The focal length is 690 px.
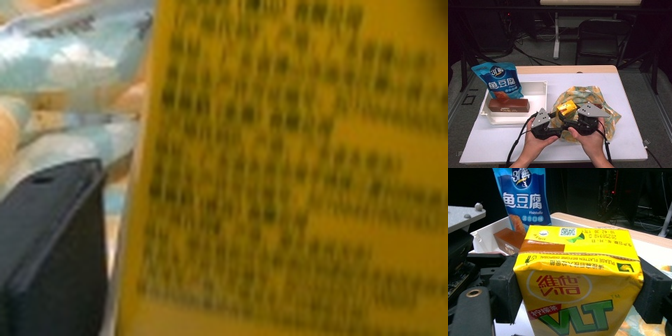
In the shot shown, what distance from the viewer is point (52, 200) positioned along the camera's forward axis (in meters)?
0.105

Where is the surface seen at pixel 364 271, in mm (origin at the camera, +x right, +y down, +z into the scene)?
(13, 10, 63)

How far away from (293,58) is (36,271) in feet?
0.156

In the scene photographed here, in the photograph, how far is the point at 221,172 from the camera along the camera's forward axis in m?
0.060

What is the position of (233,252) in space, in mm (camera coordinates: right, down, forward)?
(1, 8, 64)

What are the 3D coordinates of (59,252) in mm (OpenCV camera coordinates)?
(-22, 11, 94)

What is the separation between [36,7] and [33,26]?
0.026 meters

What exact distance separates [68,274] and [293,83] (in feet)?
0.180

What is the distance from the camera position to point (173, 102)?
58 millimetres

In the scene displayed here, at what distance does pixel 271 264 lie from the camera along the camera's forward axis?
6.4 centimetres

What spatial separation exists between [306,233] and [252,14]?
0.067 ft

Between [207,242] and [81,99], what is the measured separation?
9.29 inches

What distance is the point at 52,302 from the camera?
3.63 inches

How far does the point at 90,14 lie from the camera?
289 mm

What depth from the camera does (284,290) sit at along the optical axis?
0.215ft

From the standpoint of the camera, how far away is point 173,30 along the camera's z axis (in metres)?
0.056

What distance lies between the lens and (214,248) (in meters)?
0.064

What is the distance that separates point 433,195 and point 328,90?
1.3 cm
